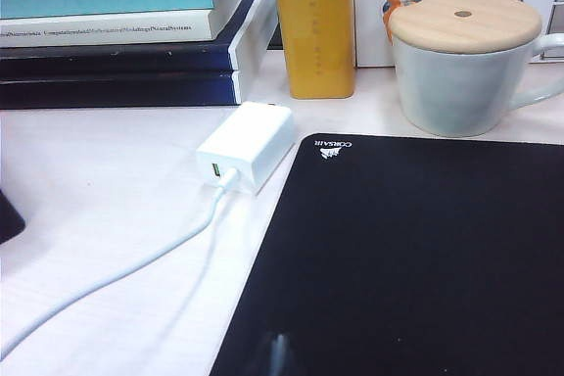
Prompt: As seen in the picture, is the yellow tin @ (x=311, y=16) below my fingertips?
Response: no

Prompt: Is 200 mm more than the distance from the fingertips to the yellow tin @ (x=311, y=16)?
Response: no

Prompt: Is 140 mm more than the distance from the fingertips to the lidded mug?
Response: no

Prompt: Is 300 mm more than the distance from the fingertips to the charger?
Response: yes

